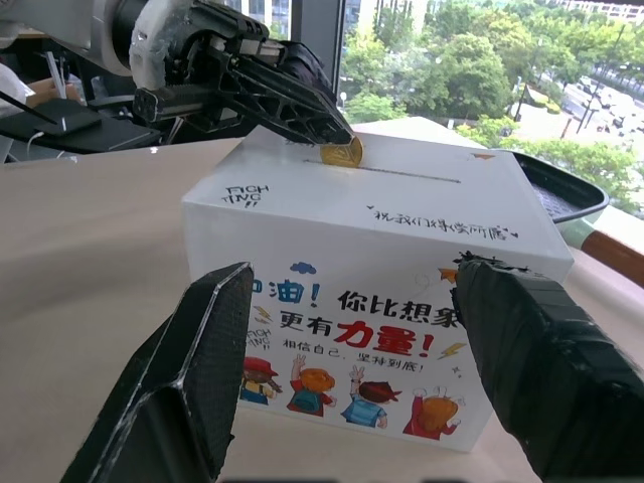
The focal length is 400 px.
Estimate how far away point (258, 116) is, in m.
0.205
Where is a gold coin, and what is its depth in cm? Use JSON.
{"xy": [342, 153], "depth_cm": 21.3}
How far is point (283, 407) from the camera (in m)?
0.237
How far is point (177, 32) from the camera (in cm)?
20.2
